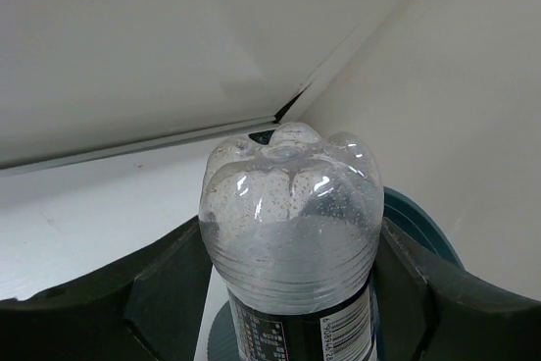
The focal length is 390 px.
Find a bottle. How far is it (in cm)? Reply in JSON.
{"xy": [290, 214], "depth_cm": 9.9}
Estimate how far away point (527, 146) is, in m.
0.55
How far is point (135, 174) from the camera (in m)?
0.52
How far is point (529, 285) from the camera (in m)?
0.60
